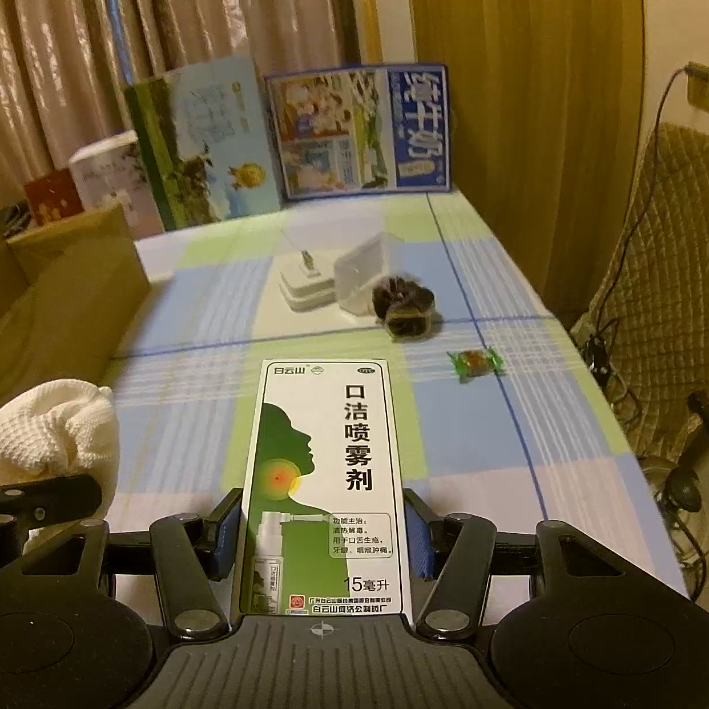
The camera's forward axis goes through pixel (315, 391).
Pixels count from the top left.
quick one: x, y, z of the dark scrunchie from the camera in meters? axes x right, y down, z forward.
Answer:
(0.077, -0.080, 0.377)
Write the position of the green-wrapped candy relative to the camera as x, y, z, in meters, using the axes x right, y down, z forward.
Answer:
(0.132, -0.027, 0.349)
